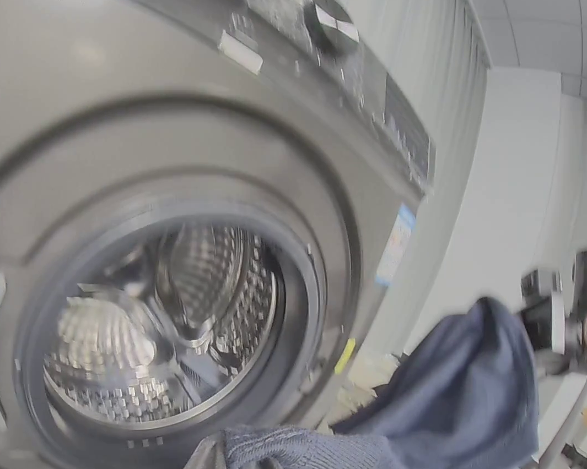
The image puts the point at (103, 143) at a depth of 6.0 inches.
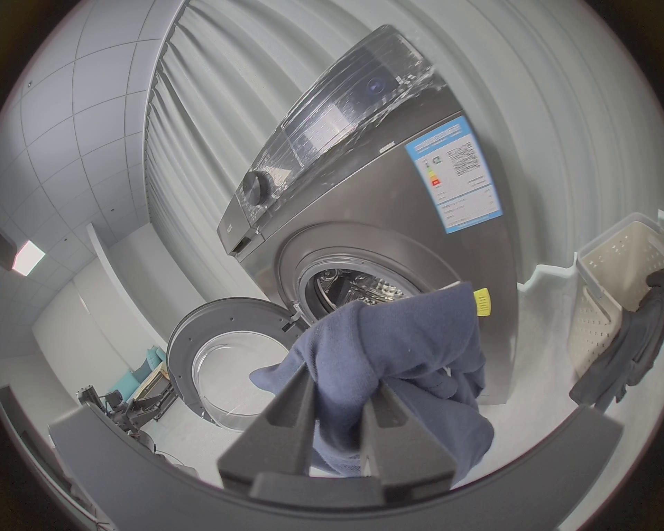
The image puts the point at (206, 318) at a depth of 15.2 inches.
